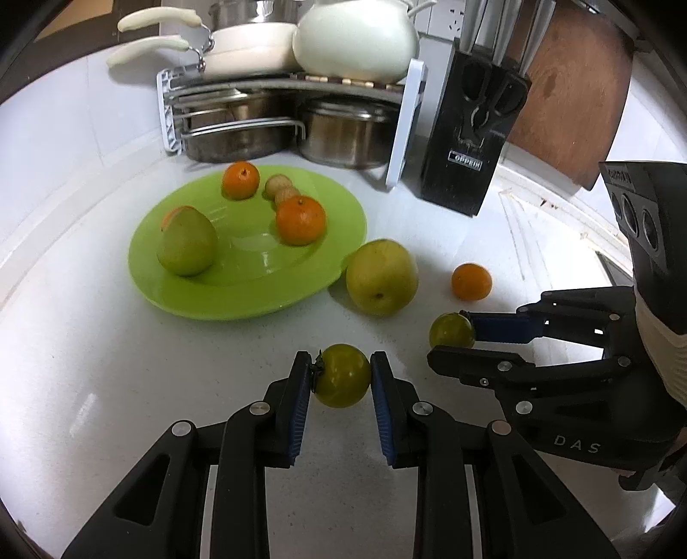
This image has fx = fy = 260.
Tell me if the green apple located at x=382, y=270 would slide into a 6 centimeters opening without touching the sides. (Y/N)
Y.
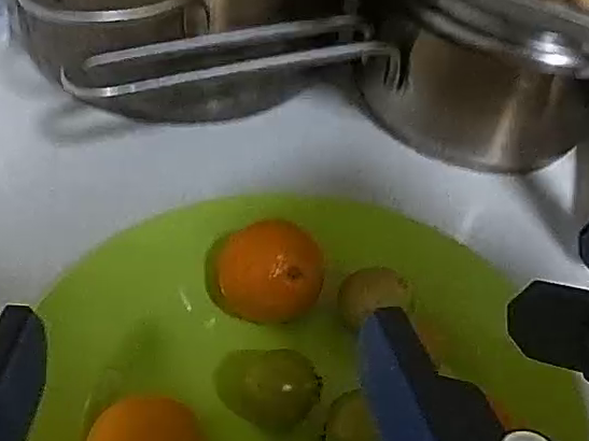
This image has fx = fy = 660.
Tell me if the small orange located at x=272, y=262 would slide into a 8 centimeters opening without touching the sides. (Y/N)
Y.
